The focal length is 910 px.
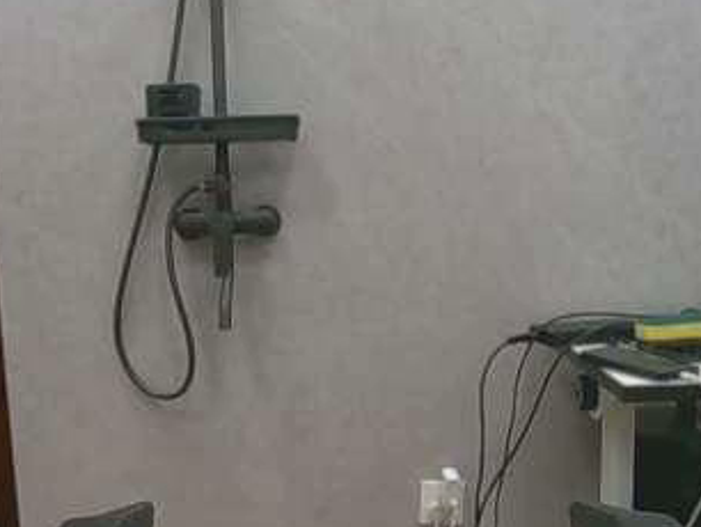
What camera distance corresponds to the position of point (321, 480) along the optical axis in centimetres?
172.9

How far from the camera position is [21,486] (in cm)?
170.9

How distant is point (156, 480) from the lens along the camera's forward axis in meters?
1.719

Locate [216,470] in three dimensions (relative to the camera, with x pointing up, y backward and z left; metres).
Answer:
(-0.402, -1.722, 0.259)

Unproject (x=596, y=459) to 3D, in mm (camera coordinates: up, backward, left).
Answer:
(-376, -1726, -471)

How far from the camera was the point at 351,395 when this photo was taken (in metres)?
1.716

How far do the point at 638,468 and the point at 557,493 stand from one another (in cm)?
27.0

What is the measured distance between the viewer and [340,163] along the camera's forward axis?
1676mm

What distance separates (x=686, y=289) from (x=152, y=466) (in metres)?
1.069

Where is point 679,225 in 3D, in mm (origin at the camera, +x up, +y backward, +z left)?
(68, -1705, -610)

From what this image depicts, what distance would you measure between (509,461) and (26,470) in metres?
0.926

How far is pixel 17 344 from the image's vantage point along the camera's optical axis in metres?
1.669

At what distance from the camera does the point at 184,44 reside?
64.74 inches

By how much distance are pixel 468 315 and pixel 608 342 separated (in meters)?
0.331

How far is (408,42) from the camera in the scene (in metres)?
1.660

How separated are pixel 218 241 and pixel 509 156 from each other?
1.824ft

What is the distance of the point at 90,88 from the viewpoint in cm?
165.0

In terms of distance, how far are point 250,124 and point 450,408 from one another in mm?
651
